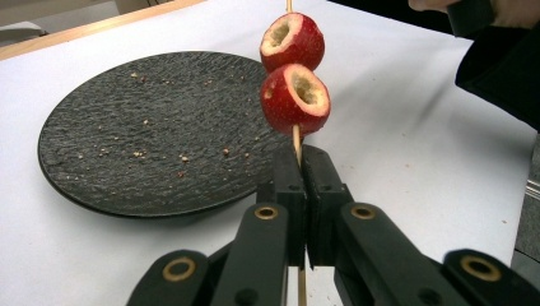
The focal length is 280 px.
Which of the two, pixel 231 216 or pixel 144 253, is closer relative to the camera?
pixel 144 253

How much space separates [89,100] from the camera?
24.2cm

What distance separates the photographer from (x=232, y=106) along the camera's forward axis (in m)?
0.259

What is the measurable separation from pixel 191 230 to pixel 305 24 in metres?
0.141

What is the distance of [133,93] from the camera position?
261 millimetres

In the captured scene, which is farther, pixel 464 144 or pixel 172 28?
pixel 172 28

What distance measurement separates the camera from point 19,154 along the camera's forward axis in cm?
22.2

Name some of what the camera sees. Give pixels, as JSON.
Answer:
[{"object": "thin wooden skewer", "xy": [296, 137]}]

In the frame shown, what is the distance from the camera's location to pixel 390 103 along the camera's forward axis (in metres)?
0.291

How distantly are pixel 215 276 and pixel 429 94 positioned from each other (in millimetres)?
321

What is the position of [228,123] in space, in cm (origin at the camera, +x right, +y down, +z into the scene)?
(-3.7, -2.7, 24.4)

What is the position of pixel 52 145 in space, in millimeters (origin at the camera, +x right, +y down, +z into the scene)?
(-157, -5, 198)

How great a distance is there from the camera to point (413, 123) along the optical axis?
0.269 m

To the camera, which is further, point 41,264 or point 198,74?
point 198,74

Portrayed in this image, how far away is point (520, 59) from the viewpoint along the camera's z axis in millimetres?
200

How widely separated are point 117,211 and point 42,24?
199.9 cm

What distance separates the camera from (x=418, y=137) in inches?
10.03

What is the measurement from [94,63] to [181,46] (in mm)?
104
